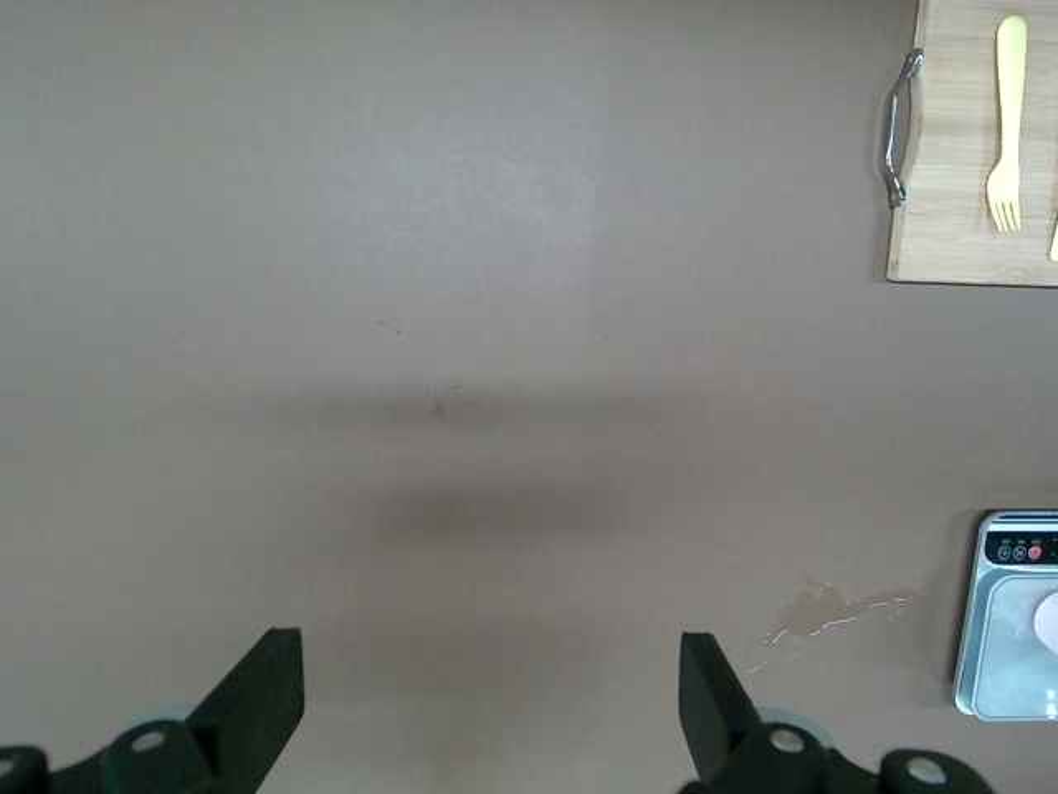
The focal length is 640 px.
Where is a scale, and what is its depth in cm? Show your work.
Location: (1009, 654)
Edge pixels: (1005, 511), (1005, 720)
Size in the image = 720 - 511 = 209 px
True size ~ 19.7 cm
Depth = focal length * true size / size in the image = 640 * 19.7 / 209 = 60.3 cm
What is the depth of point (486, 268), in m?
0.518
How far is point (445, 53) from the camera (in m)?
0.486
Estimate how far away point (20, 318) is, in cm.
50.0
